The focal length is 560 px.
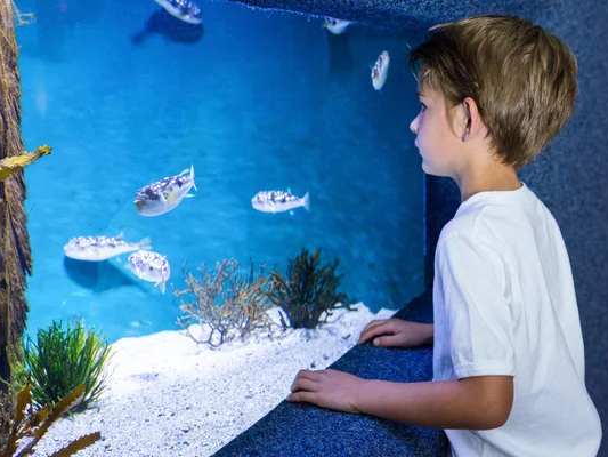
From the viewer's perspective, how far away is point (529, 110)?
4.86ft

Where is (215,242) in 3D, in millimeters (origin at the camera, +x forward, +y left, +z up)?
(3323, 526, -84)

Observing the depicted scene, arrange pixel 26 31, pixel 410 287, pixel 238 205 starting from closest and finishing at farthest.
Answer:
1. pixel 26 31
2. pixel 238 205
3. pixel 410 287

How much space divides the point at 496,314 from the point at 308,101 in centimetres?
319

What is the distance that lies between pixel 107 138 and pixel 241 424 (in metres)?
1.33

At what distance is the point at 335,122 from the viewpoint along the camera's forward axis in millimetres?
4514

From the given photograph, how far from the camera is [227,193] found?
11.4 feet

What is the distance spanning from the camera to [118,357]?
218 cm

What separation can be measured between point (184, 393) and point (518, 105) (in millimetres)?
1557

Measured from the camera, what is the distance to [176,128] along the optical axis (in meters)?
2.79

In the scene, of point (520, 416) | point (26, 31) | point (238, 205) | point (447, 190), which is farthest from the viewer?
point (238, 205)

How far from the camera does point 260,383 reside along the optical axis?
234 centimetres

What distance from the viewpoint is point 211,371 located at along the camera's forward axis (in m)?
2.40

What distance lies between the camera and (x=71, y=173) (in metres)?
2.27

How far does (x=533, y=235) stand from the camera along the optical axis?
149 cm

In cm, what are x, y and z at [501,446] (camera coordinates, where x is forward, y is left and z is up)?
(152, -53, -59)

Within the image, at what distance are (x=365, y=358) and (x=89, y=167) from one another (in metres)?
1.36

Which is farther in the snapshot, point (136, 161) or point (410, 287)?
point (410, 287)

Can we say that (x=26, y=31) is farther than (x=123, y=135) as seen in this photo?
No

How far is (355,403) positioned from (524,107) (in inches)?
36.0

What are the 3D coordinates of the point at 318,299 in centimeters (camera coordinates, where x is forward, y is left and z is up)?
(400, -11, -51)

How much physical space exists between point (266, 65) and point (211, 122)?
1.70 ft
